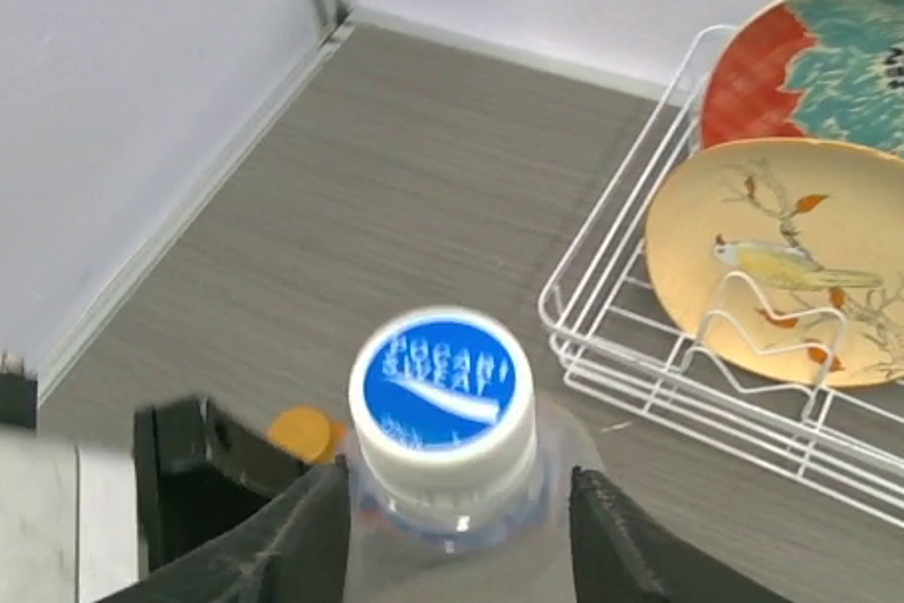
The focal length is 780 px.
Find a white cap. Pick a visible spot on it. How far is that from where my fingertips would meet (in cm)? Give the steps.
Where the fingertips would meet: pixel (458, 489), depth ≈ 14.9 cm
White cap: pixel (441, 377), depth ≈ 12.1 cm
Ahead = object depth - fingertip depth = 12.1 - 14.9 = -2.8 cm
Right of the fingertips ≈ -0.2 cm
Down from the fingertips ≈ -2.1 cm
Distance = √(ahead² + right² + down²) = √((-2.8)² + (-0.2)² + (-2.1)²) = 3.5 cm
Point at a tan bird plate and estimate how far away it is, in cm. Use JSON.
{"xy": [833, 227], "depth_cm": 45.9}
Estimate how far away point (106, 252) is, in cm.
71.9
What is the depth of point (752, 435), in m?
0.547
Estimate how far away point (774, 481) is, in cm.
53.2
